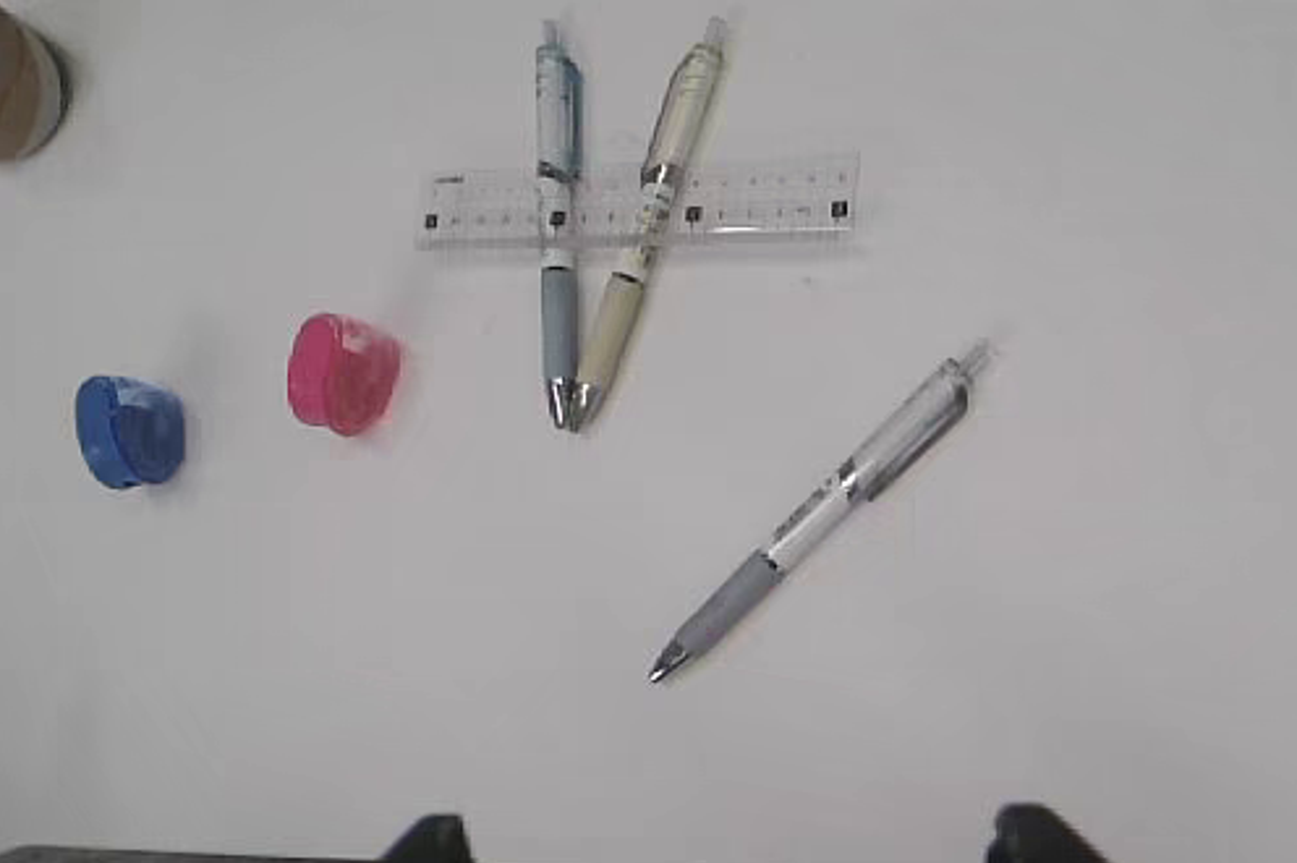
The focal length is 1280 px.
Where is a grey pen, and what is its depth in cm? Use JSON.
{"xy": [940, 404], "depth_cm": 39.2}
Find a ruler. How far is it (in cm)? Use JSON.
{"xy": [798, 197], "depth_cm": 41.7}
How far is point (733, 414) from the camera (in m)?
0.423
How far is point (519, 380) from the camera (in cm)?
45.0
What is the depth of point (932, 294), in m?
0.407
